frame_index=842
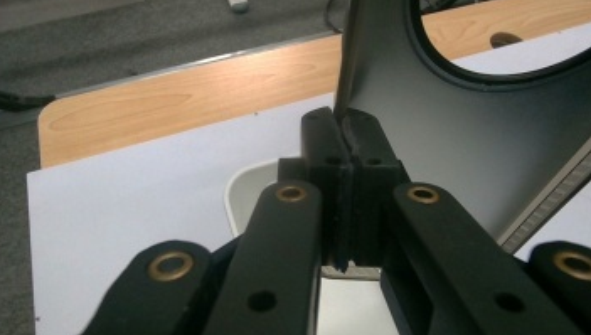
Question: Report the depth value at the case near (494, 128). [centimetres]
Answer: ~12.9 cm

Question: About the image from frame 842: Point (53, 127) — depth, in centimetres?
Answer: ~37.0 cm

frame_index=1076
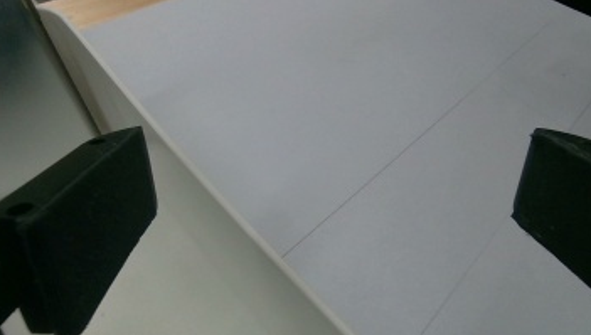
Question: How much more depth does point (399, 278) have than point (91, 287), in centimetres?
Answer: ~16.5 cm

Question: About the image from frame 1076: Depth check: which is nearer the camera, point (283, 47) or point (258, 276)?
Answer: point (258, 276)

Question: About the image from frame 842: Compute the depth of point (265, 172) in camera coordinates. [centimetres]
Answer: ~22.1 cm

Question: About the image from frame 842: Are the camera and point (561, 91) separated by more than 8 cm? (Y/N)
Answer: Y

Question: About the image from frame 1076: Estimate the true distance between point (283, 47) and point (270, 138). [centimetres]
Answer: ~12.2 cm

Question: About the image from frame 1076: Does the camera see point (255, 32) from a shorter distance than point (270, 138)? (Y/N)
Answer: N

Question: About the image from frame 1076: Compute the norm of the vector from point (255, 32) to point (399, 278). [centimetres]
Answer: ~27.9 cm

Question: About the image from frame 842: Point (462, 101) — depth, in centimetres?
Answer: ~12.2 cm

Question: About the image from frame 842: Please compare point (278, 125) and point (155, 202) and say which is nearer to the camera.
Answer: point (155, 202)

